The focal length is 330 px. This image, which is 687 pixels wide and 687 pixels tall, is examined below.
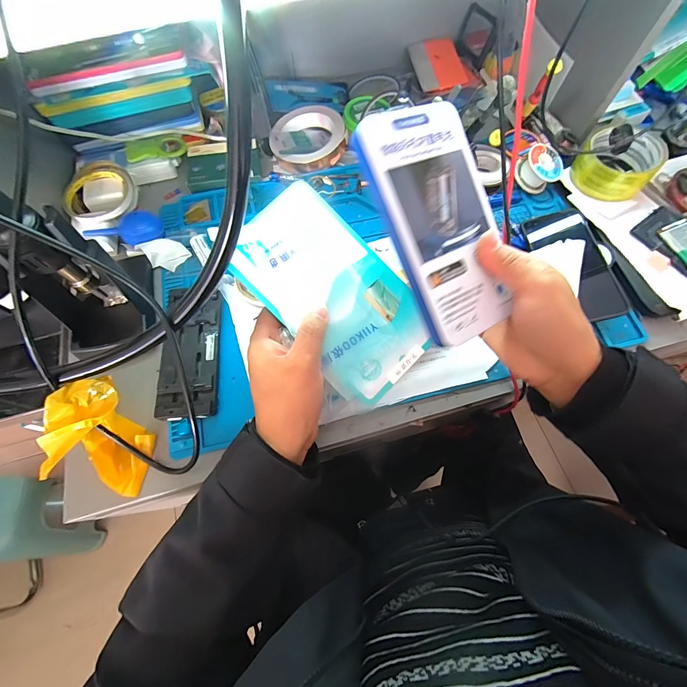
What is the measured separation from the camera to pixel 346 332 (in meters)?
0.287

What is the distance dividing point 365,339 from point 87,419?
0.251 metres

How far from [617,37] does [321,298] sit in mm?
473

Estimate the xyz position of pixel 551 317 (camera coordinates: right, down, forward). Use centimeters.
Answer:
(14.8, -1.9, 23.9)

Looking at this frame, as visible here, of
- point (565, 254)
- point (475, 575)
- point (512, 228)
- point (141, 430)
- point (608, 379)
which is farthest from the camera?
point (512, 228)

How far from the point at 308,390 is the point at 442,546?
0.253m

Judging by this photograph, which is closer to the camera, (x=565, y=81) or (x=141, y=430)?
(x=141, y=430)

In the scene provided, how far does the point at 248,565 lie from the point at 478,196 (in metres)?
0.336

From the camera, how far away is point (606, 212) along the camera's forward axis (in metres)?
0.434

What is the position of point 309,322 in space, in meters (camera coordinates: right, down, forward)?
(-0.027, -0.017, 0.267)

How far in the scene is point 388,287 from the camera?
0.294m

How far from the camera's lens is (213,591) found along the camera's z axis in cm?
23.8

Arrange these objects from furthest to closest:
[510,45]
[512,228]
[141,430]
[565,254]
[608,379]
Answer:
[510,45]
[512,228]
[565,254]
[141,430]
[608,379]

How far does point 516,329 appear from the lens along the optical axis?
0.261m

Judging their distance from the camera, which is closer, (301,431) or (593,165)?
(301,431)

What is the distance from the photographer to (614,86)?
1.336ft

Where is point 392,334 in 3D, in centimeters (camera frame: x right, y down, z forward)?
(4.3, -0.8, 29.1)

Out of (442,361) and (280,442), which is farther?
(442,361)

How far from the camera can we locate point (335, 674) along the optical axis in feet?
0.669

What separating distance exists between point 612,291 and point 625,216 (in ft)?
0.377

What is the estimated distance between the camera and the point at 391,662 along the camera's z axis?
22.7 centimetres

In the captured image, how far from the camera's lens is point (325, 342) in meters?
0.286

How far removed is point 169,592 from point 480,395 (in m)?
0.334
